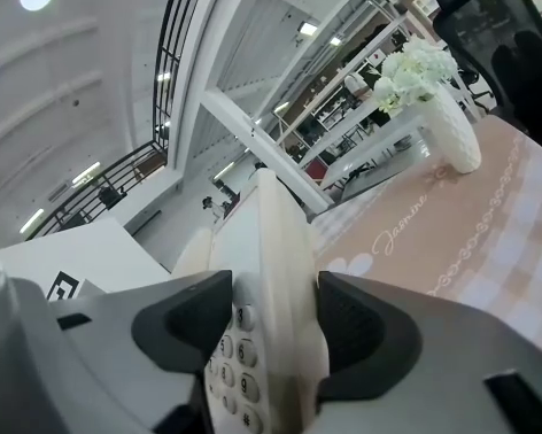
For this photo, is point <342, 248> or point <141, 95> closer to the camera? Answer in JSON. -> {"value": "point <342, 248>"}
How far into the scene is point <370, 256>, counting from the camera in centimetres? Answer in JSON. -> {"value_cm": 34.3}
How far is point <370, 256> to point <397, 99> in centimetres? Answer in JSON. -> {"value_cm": 30.4}
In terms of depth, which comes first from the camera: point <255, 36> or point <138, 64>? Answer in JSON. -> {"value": "point <255, 36>"}
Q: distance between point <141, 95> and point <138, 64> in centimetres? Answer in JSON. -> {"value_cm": 119.0}
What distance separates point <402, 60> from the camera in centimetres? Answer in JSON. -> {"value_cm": 15.1}
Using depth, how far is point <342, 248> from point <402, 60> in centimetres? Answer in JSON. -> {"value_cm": 42.5}
